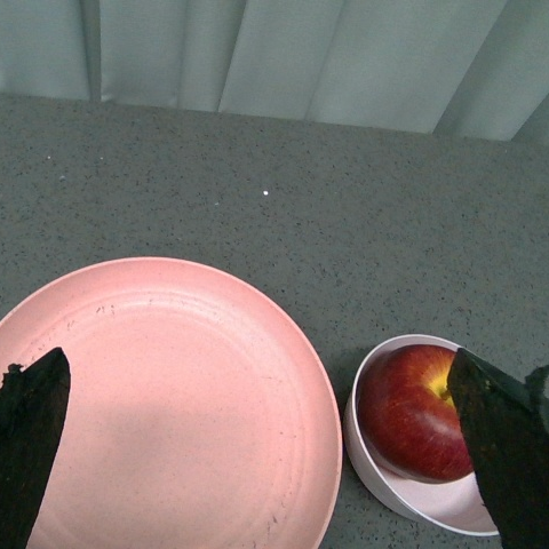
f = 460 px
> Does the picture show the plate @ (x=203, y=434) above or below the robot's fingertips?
Below.
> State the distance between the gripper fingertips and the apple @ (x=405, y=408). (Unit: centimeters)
18.5
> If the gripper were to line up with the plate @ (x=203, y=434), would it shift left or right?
left
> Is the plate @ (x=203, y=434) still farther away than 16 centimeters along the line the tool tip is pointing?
No.
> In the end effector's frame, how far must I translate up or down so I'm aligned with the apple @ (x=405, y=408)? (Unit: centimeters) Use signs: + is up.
-12.0
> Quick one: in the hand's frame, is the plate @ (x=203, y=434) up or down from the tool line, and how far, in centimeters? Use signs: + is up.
-15.7
